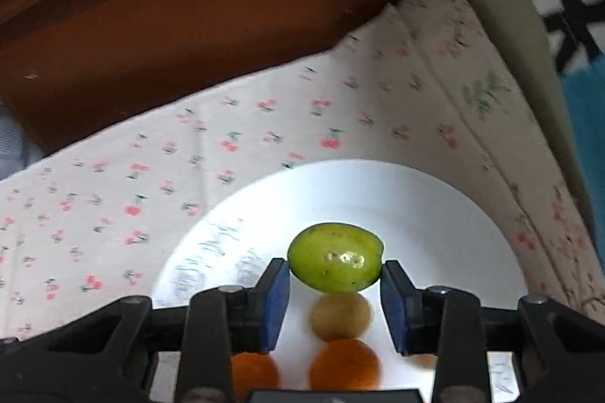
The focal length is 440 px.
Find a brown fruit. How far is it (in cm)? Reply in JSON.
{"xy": [339, 317], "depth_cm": 19.8}
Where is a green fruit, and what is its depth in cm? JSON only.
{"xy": [333, 258], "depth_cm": 14.2}
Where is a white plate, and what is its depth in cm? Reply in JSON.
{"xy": [442, 237], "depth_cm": 23.2}
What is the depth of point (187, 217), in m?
0.290
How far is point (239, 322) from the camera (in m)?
0.094
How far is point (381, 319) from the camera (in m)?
0.215
